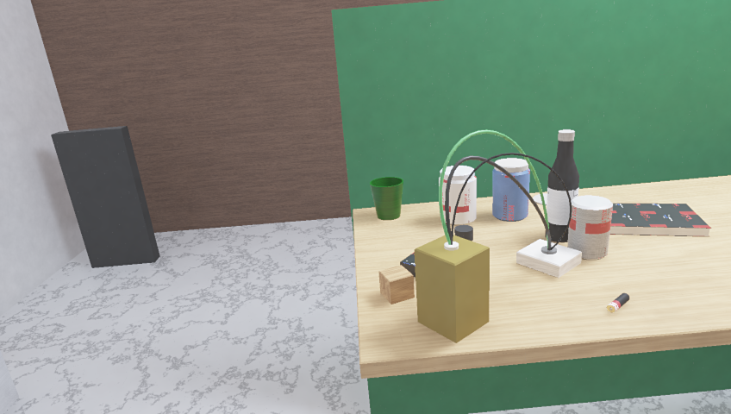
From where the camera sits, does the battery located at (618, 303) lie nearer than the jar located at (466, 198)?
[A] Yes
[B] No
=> A
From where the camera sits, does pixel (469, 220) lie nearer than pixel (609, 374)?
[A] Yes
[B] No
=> A
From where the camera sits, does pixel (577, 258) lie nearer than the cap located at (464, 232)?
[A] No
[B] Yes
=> B
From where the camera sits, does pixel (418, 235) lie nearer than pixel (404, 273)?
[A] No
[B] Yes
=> A
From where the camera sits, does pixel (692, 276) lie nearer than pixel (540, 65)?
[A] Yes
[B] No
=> A
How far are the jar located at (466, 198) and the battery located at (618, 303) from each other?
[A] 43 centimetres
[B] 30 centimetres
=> A
